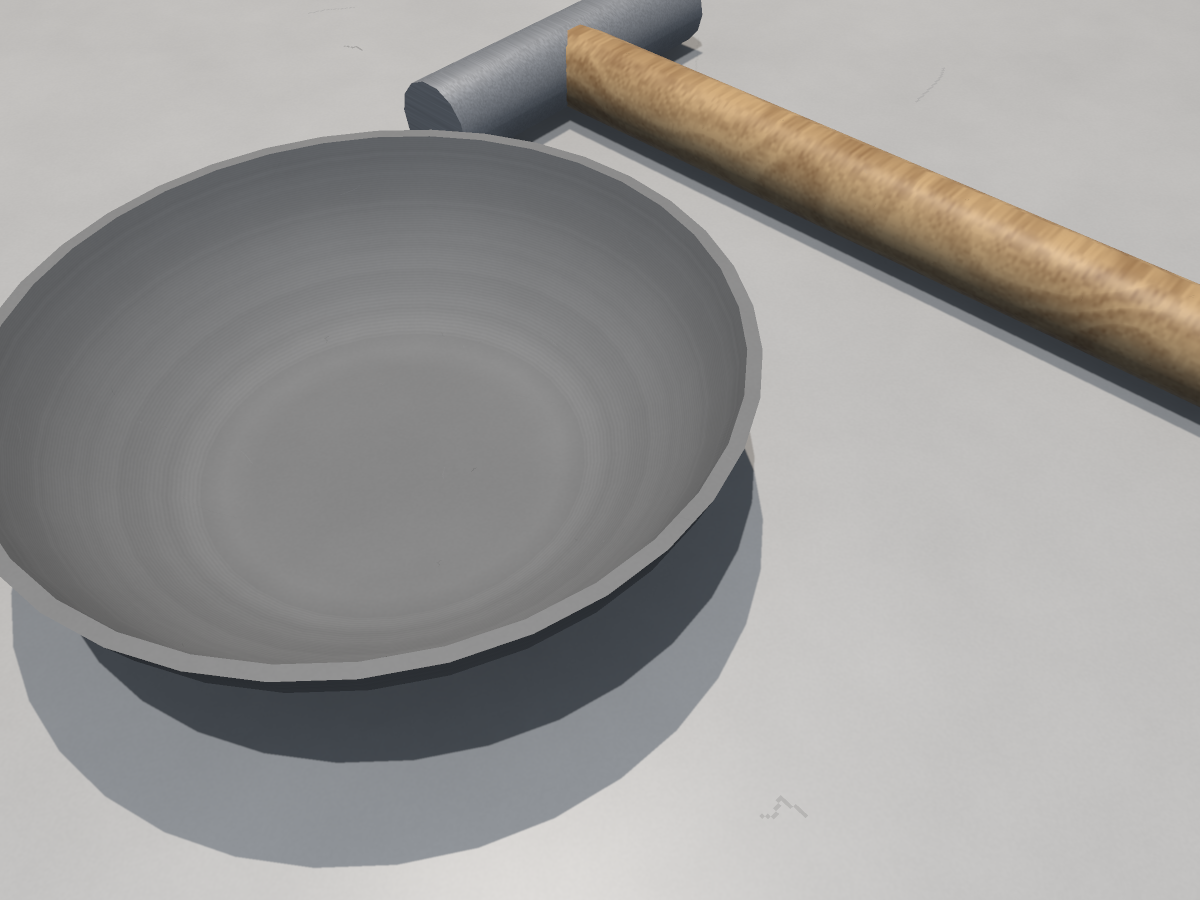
Give the depth of the bowl at pixel [366, 408] relative to the camera. In centimetres, please. 24.7
What's the camera depth reading for the surface at [1109, 230] in centimetres? 30.1
How do the surface at [868, 134] and the surface at [434, 416] compare, which is closer to the camera? surface at [434, 416]
How far is it from the bowl at pixel [366, 408] over to the surface at [629, 386] in centimetres? 6.1
What's the z-distance of the surface at [1141, 686] from the camera in centimetres? 20.2
